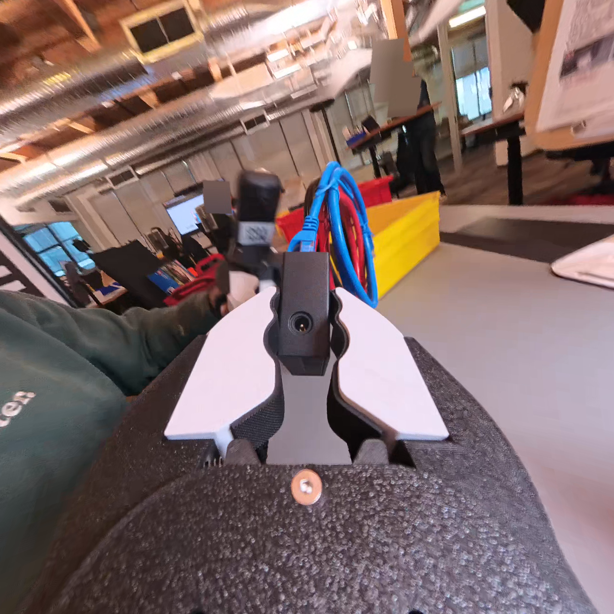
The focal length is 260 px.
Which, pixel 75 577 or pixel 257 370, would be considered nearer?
pixel 75 577

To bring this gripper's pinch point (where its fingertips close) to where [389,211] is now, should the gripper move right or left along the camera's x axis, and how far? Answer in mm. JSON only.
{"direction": "right", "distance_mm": 188}

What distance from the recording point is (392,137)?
4.714m

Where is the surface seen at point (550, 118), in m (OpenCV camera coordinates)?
(0.269, -0.209, 0.285)

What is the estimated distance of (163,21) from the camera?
98.30 inches

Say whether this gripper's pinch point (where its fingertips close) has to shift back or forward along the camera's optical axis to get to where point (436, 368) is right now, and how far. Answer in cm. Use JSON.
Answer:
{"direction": "back", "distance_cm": 6.4}

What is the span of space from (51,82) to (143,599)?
4.346 metres

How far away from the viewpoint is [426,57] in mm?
4703

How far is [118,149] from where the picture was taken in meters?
4.721

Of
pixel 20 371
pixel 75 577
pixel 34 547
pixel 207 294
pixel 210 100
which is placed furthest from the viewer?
pixel 210 100

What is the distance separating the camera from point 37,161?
4158mm

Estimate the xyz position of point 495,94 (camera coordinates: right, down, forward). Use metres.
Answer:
(2.821, -3.185, 3.861)

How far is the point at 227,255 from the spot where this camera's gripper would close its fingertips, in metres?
0.167

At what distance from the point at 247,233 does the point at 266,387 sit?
24.8 centimetres

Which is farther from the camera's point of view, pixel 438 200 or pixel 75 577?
pixel 438 200

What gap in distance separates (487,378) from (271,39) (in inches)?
207.95

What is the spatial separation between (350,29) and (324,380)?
588.2 centimetres

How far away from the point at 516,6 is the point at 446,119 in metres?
4.478

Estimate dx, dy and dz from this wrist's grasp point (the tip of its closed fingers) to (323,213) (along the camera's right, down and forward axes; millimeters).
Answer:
(10, -49, 13)

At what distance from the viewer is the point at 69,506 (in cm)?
19.7

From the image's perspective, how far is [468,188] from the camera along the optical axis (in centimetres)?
394.0

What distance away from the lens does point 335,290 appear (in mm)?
121

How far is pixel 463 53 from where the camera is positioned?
4.491 meters

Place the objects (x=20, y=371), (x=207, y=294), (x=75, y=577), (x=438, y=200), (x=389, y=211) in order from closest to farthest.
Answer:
1. (x=75, y=577)
2. (x=20, y=371)
3. (x=207, y=294)
4. (x=438, y=200)
5. (x=389, y=211)

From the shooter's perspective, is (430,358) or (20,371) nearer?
(430,358)

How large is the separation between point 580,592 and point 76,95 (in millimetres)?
4451

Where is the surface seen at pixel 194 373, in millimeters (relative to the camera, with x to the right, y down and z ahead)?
(-35, 20, 79)
